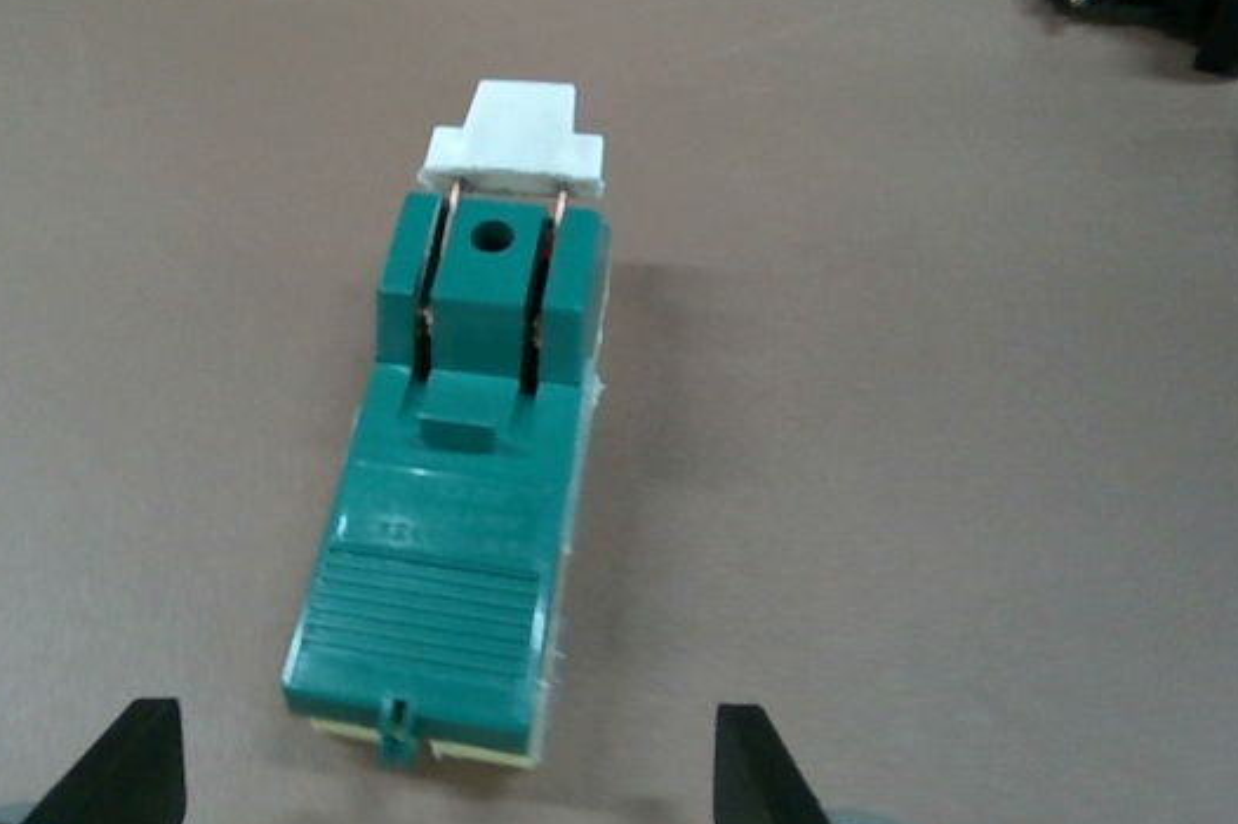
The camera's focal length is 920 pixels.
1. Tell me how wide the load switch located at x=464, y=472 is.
4.4 centimeters
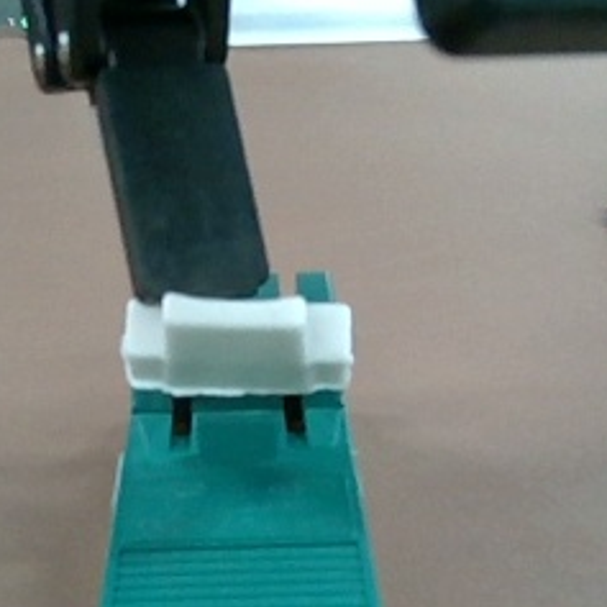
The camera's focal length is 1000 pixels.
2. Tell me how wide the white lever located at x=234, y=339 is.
1.8 centimeters
